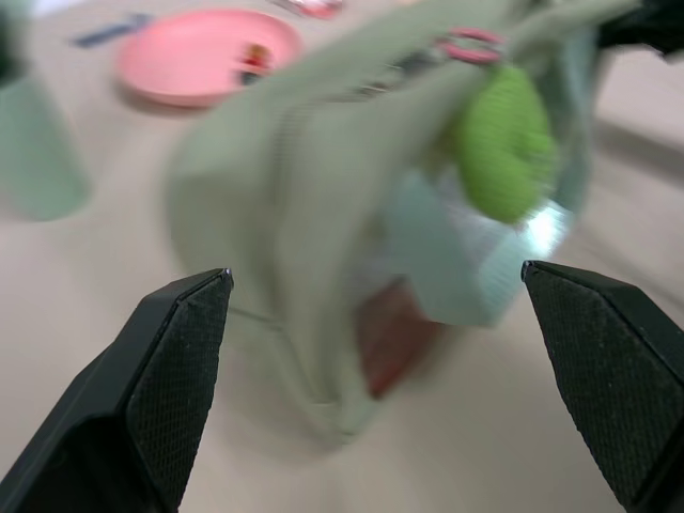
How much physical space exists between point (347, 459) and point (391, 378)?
0.047 m

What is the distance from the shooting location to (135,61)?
45.1cm

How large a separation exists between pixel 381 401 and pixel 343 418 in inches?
1.15

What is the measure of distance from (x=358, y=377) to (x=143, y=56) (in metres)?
0.443

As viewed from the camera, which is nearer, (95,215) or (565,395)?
(565,395)

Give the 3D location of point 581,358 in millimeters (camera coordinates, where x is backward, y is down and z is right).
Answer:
(-79, 20, 45)

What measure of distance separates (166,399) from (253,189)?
3.72 inches

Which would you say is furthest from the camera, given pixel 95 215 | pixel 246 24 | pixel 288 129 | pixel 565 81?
pixel 246 24

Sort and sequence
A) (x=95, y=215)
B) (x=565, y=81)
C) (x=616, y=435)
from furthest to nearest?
(x=95, y=215) → (x=565, y=81) → (x=616, y=435)

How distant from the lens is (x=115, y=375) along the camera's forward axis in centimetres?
6.0

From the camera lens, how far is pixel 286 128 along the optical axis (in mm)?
144

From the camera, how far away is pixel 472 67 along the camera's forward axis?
0.150 m

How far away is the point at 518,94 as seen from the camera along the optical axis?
0.504 ft

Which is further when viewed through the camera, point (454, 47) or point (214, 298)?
point (454, 47)

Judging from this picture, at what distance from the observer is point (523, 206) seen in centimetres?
15.7

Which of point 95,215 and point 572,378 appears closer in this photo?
point 572,378

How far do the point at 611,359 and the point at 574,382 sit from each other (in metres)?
0.013

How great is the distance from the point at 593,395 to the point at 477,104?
107 millimetres

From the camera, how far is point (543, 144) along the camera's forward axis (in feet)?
0.531

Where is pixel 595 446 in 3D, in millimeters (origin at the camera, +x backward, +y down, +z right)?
(-73, 34, 44)

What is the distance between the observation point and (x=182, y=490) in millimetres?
70

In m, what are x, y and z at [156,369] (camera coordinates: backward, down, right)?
(-0.064, 0.017, -0.029)

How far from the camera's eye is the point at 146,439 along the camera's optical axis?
0.060 metres
